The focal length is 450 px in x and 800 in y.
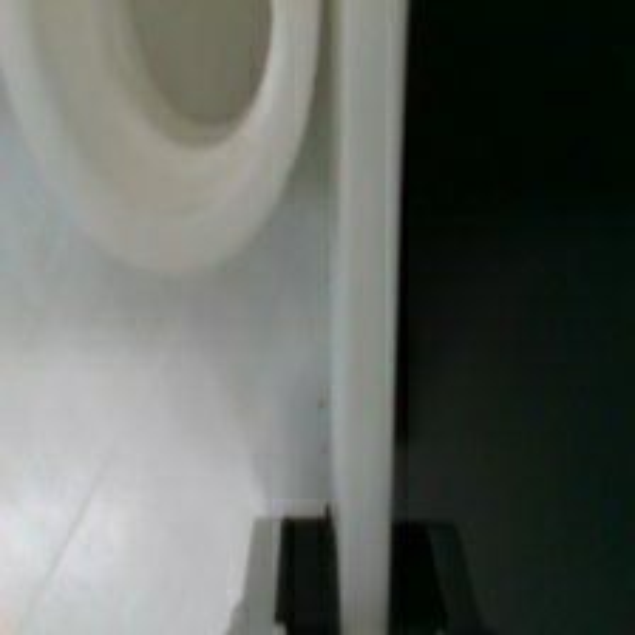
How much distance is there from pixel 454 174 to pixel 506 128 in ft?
0.043

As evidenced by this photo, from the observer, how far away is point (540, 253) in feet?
0.378

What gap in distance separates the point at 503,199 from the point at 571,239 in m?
0.019

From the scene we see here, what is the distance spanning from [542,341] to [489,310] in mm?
16

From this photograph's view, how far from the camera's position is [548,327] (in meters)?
0.119

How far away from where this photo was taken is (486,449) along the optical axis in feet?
0.413

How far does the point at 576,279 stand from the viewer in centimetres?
11.7

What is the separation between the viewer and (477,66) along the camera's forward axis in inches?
4.16

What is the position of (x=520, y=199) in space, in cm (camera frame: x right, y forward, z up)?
(5.0, 11.2, 1.6)

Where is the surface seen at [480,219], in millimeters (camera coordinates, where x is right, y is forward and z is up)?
(40, 113, 13)

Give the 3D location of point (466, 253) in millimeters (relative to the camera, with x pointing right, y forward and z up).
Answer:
(37, 115, 8)

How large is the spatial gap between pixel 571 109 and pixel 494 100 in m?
0.019

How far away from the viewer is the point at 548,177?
0.111m

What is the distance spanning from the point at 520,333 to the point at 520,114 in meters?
0.032

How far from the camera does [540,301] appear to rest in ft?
0.386

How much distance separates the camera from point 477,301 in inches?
4.61

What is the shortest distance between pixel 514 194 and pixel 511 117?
0.011 meters

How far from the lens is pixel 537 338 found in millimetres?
120
